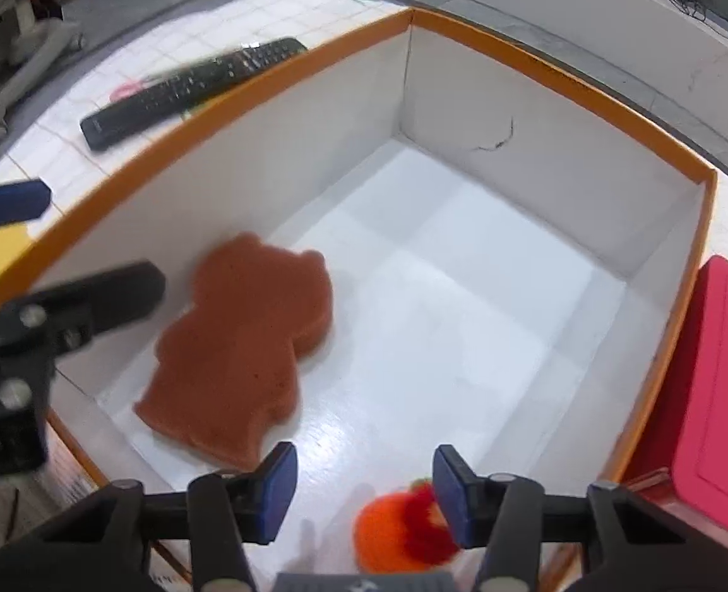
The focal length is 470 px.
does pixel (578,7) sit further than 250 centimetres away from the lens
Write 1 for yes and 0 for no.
0

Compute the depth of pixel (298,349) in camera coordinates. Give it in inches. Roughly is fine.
around 9 inches

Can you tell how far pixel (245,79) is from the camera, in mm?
around 390 millimetres

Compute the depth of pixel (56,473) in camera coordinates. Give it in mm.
around 208 millimetres

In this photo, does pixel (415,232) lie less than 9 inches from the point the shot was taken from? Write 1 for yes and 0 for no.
0

